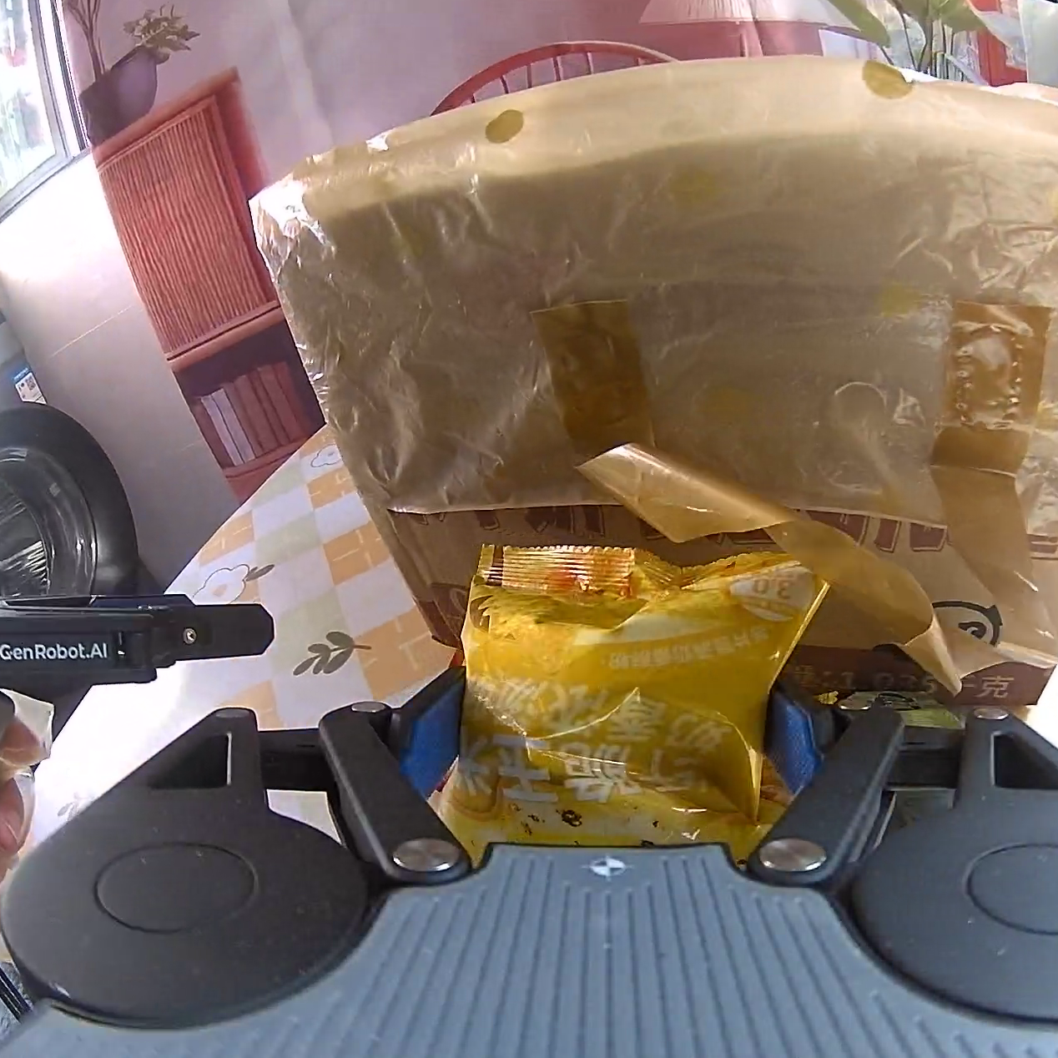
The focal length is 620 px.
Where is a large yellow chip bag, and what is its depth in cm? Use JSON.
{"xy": [620, 675], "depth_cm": 11.2}
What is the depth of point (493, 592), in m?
0.132
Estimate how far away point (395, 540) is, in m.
0.257
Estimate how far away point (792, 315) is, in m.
0.144
